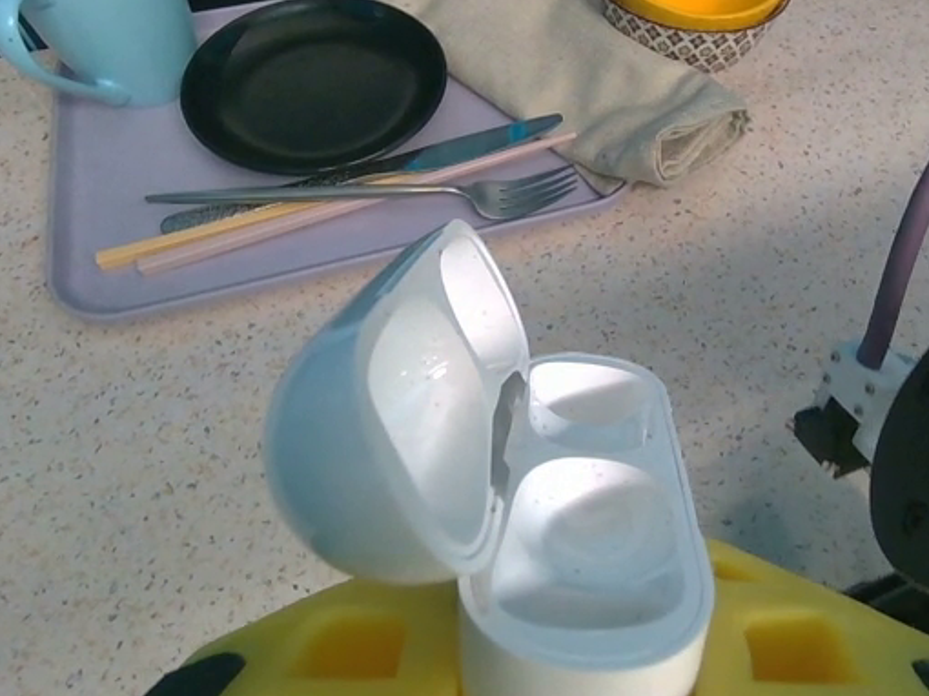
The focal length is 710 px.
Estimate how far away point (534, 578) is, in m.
0.07
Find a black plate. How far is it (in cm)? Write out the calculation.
Position in the image: (312, 84)
Opposite edges: (183, 108), (445, 60)
Size in the image = √((445 - 183)² + (108 - 60)²) = 266 px
Physical size ≈ 14.9 cm
Depth = focal length × physical size / size in the image = 710 × 14.9 / 266 = 39.8 cm
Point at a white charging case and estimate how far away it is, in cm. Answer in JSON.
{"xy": [525, 434], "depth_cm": 8.3}
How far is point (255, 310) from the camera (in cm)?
35.3
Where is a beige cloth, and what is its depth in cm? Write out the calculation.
Position in the image: (525, 42)
Opposite edges: (514, 116), (593, 9)
Size in the image = √((593 - 514)² + (116 - 9)²) = 133 px
Physical size ≈ 7.9 cm
Depth = focal length × physical size / size in the image = 710 × 7.9 / 133 = 42.2 cm
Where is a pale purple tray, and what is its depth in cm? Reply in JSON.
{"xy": [117, 155], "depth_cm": 39.2}
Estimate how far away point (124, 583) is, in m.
0.28
